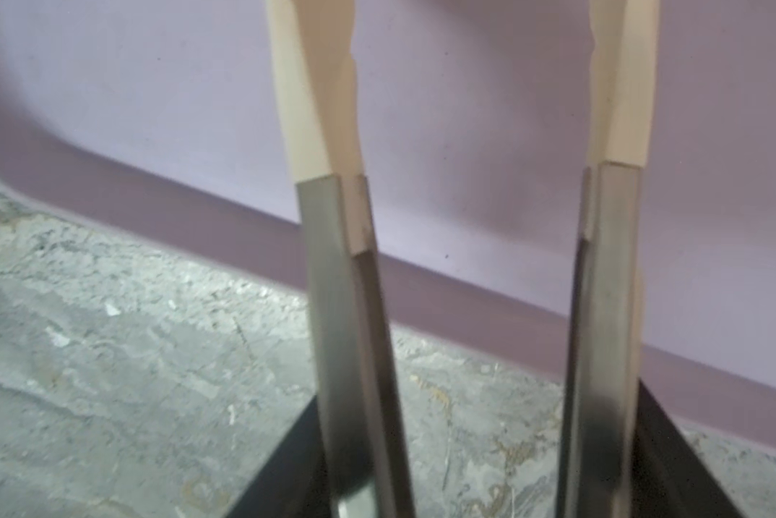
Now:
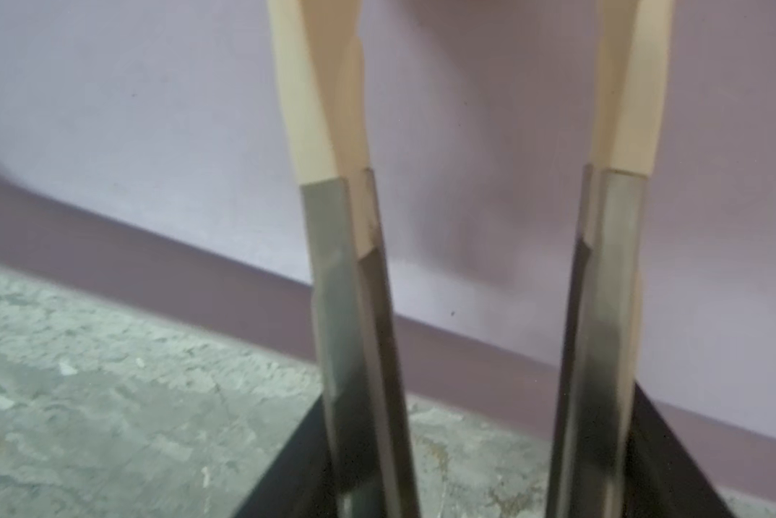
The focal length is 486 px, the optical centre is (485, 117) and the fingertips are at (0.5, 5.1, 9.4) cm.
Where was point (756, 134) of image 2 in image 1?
[735, 73]
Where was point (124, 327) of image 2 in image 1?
[158, 271]
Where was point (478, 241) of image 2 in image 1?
[477, 190]
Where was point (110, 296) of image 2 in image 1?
[154, 242]
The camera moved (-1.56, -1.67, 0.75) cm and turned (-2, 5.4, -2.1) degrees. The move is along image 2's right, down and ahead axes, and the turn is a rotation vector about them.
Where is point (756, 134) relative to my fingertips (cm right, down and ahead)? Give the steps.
Same point in image 1: (735, 73)
Lens distortion: small
Corrected for the turn = (735, 73) rotated by (2, -5.4, 2.1) degrees = (682, 66)
Shift in x = 682 - 756 = -74 px
Pixels from centre = 682 - 485 = 197 px
Depth = (focal length * move right - pixels from centre * move ahead) / shift = (486 * (-1.56) - 197 * 0.75) / (-74) = (-758.16 - 147.75) / (-74) = -905.91 / (-74) = 12.2 cm
Right of the camera = (x - centre x) * depth / focal length = (756 - 485) * 12.2 / 486 = 6.8 cm
Down from the camera = (y - centre y) * depth / focal length = (134 - 117) * 12.2 / 486 = 0.4 cm
From the fingertips = (right, down, depth) - fingertips = (6.8, 0.4, 12.2) - (0.5, 5.1, 9.4) = (6.3, -4.7, 2.8) cm
Would closing now pinch that exact spot? no
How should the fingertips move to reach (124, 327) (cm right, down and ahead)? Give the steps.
Same point in image 1: (158, 271)
Lens distortion: small
Corrected for the turn = (158, 271) rotated by (2, -5.4, 2.1) degrees = (85, 249)
Shift in y = 249 - 327 = -78 px
Pixels from centre = 249 - 117 = 132 px
Depth = (focal length * move down - pixels from centre * move ahead) / shift = (486 * (-1.67) - 132 * 0.75) / (-78) = (-811.62 - 99) / (-78) = -910.62 / (-78) = 11.7 cm
Right of the camera: about -8.7 cm
Down from the camera: about 4.7 cm
From the fingertips = (right, down, depth) - fingertips = (-8.7, 4.7, 11.7) - (0.5, 5.1, 9.4) = (-9.2, -0.4, 2.3) cm
Would closing now pinch that exact spot? no
